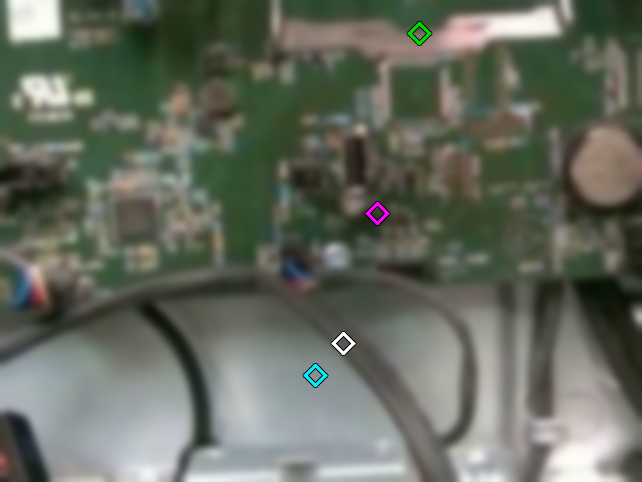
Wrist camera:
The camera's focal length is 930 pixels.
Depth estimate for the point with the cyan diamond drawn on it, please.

26 centimetres.

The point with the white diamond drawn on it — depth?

20 centimetres.

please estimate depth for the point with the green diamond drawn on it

23 centimetres.

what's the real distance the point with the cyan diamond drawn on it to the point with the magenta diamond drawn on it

5 centimetres.

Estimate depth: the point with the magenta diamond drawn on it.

24 centimetres.

